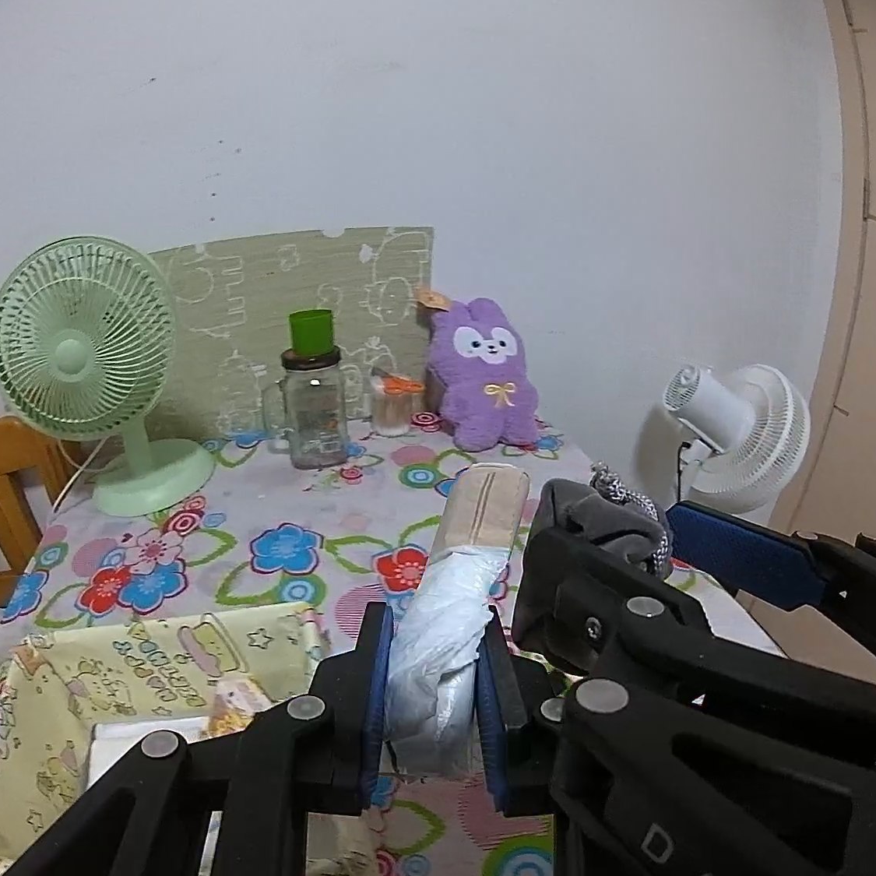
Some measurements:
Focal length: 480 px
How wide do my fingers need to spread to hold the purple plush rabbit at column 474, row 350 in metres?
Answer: The purple plush rabbit at column 474, row 350: about 0.114 m.
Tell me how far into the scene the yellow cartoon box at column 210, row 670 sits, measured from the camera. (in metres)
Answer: Somewhere near 0.252 m.
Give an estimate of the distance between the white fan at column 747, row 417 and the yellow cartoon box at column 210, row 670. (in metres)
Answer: approx 0.851 m
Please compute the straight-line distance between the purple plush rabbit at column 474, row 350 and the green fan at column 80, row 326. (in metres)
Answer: About 0.472 m apart.
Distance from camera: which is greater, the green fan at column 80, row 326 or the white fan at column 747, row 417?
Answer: Looks like the white fan.
